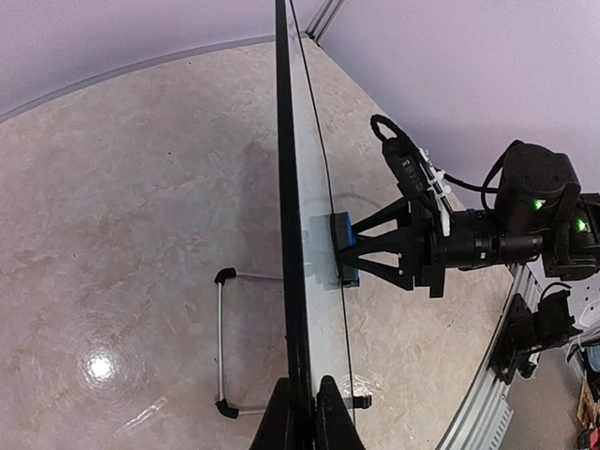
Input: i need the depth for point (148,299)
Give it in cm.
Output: The estimated depth of point (148,299) from the camera is 30.5 centimeters.
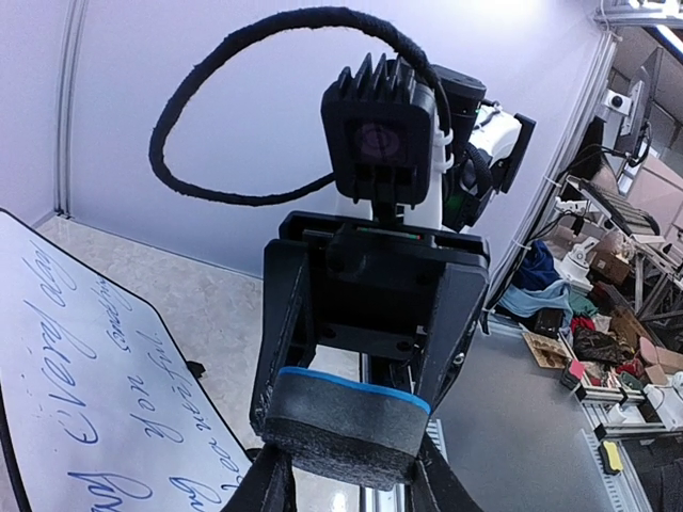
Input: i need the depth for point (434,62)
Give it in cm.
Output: The estimated depth of point (434,62) from the camera is 58.3 centimeters.
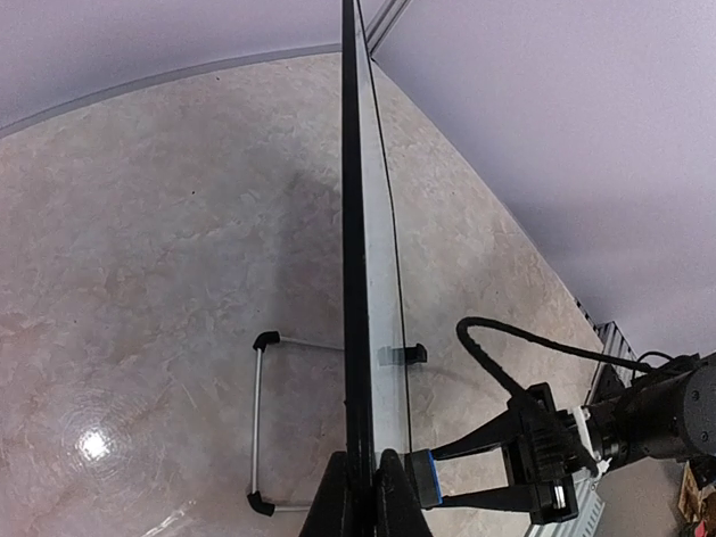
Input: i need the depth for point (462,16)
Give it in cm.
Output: The estimated depth of point (462,16) from the camera is 59.1 centimeters.
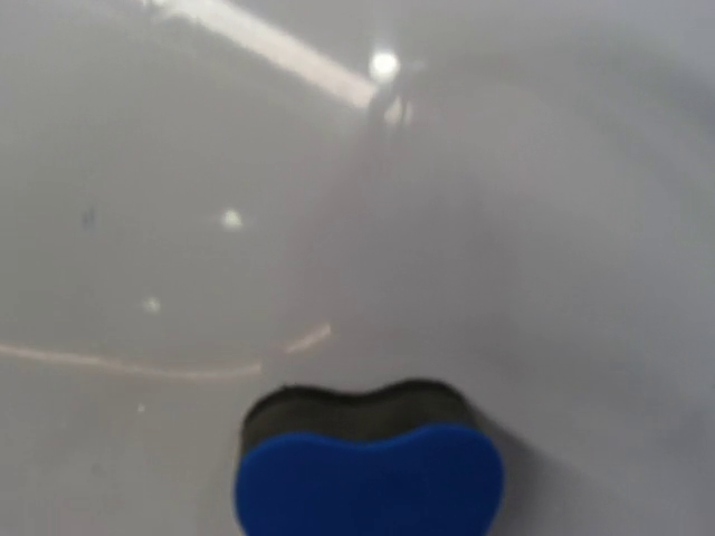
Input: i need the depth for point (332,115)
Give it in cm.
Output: The estimated depth of point (332,115) from the camera is 10.1 centimeters.
